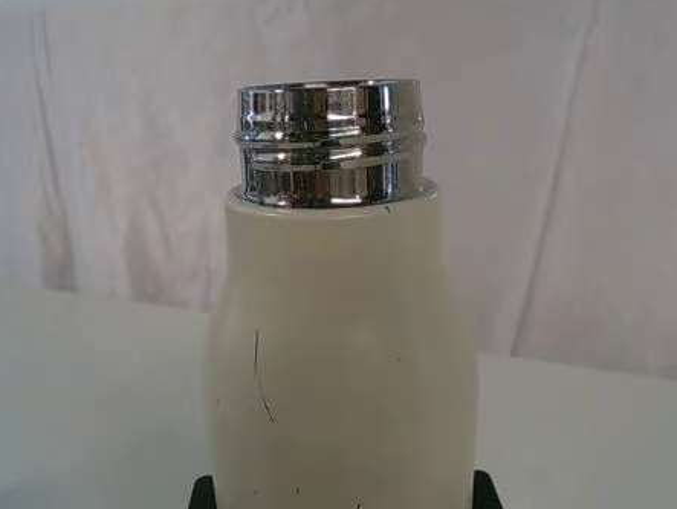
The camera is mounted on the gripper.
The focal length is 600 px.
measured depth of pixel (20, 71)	65.7 centimetres
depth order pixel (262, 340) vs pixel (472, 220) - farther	pixel (472, 220)
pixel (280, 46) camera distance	54.5 centimetres
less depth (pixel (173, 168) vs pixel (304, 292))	pixel (304, 292)
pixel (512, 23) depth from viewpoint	46.7 centimetres
